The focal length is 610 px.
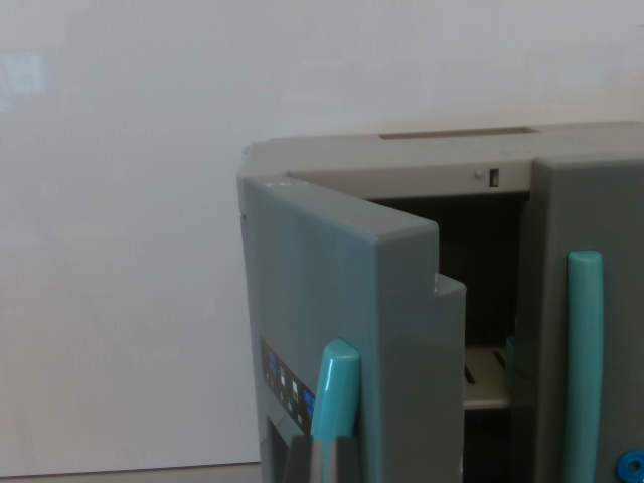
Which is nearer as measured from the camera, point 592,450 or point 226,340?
point 592,450

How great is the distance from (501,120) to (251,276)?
0.991ft

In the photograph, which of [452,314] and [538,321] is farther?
[538,321]

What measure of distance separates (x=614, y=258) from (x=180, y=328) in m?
0.414

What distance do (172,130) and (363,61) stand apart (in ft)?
0.591

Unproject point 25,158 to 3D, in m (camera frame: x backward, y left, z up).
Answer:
(-0.552, 0.268, 0.080)

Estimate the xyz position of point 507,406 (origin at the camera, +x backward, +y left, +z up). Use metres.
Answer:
(-0.411, -0.120, -0.105)

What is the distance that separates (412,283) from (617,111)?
1.402 ft

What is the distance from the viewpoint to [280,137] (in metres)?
0.559

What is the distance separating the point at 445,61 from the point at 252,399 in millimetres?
382

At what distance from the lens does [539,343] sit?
0.368 metres

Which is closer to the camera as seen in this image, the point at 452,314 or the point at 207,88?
the point at 452,314

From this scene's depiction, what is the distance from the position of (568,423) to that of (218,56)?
0.394 metres

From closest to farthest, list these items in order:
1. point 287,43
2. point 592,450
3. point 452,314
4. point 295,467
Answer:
point 295,467, point 452,314, point 592,450, point 287,43

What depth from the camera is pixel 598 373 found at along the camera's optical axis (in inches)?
13.26

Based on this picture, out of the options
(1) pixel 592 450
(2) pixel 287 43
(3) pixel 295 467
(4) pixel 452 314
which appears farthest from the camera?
(2) pixel 287 43

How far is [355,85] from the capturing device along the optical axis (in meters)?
0.546

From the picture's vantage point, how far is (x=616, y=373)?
0.361m

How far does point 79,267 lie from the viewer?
58.8cm

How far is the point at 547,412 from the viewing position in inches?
14.65

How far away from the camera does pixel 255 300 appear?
392mm

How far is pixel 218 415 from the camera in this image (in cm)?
64.4

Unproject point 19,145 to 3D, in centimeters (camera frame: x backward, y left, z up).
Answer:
(-54.8, 27.1, 9.1)
